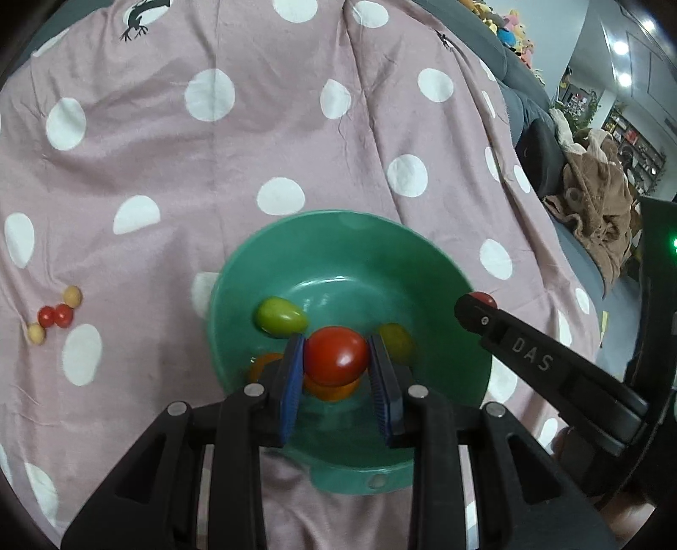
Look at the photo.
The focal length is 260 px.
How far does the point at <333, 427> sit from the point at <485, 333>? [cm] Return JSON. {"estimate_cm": 14.1}
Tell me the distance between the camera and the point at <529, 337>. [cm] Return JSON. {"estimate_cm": 7.1}
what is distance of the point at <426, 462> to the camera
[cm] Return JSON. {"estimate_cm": 4.8}
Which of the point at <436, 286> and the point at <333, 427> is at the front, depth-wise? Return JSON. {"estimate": "point at <333, 427>"}
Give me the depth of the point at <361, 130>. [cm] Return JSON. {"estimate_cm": 36.3}
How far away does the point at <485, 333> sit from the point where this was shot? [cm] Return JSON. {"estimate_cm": 9.1}
